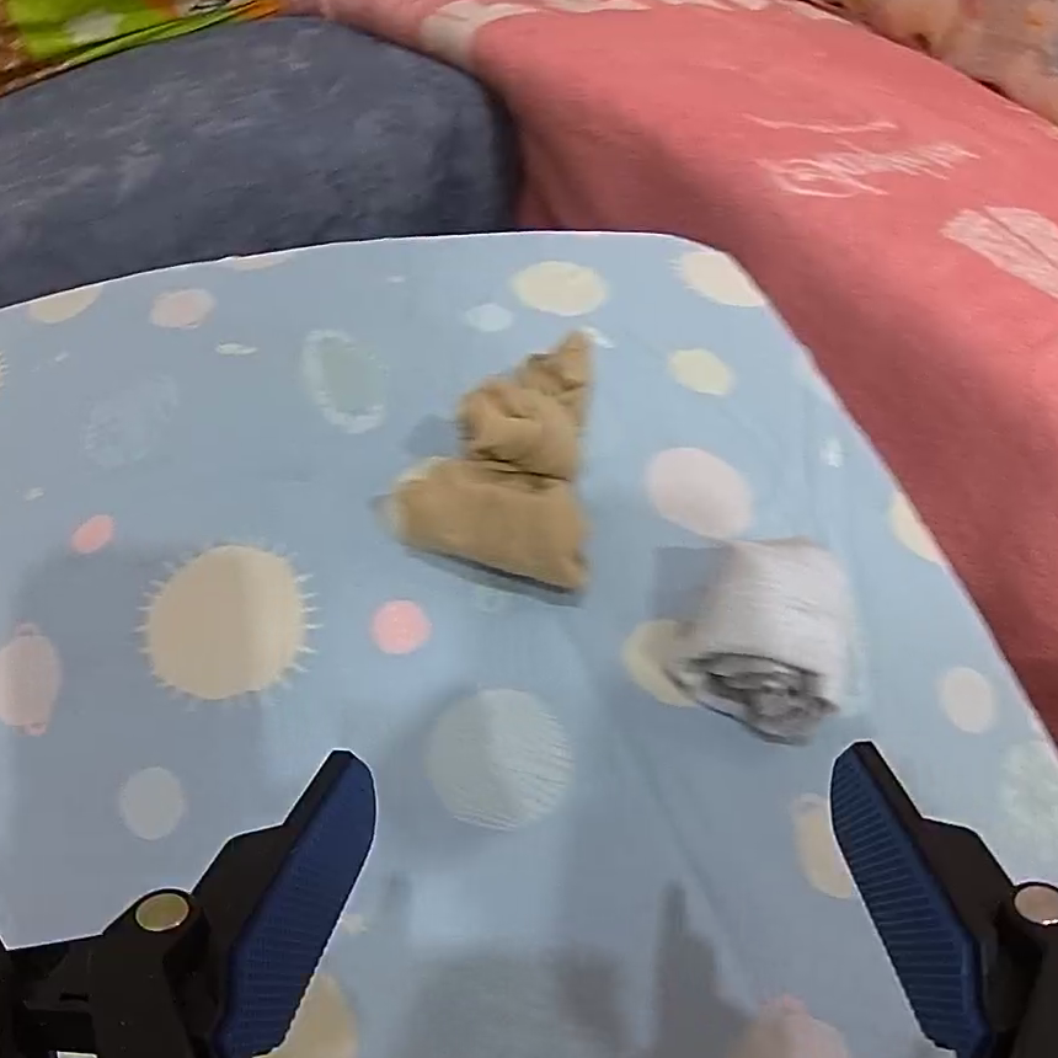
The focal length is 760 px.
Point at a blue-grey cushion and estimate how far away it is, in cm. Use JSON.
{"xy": [105, 209], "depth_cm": 41.3}
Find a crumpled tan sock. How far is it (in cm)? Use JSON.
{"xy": [513, 480], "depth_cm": 26.1}
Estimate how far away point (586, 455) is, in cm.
31.5
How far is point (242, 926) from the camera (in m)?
0.072
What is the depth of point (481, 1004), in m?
0.187
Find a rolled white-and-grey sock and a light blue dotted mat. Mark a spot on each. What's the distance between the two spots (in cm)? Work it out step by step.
Rolled white-and-grey sock: at (769, 642), depth ~ 22.8 cm
Light blue dotted mat: at (105, 738), depth ~ 20.7 cm
Gap in the image plane ~ 21.9 cm
Depth gap = 22.8 - 20.7 = 2.1 cm
Total distance = sqrt(gap in the image plane**2 + depth gap**2) = sqrt(21.9**2 + 2.1**2) = 22.0 cm
